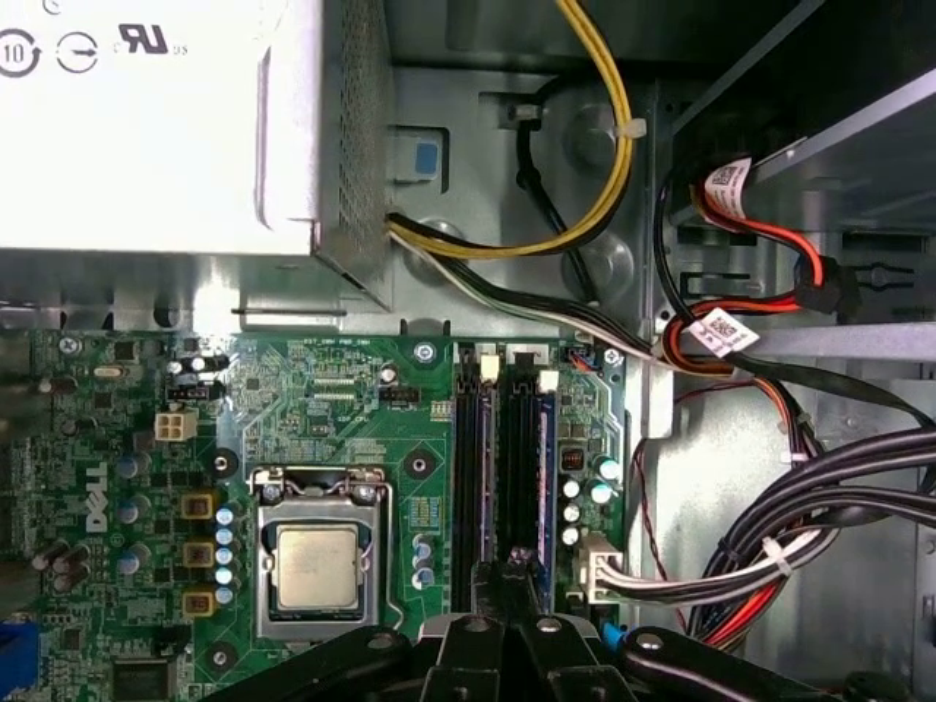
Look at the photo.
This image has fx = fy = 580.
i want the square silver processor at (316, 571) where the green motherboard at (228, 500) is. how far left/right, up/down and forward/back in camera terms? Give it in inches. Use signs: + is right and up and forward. -1.3, 1.0, 0.1
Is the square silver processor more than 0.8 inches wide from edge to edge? Yes
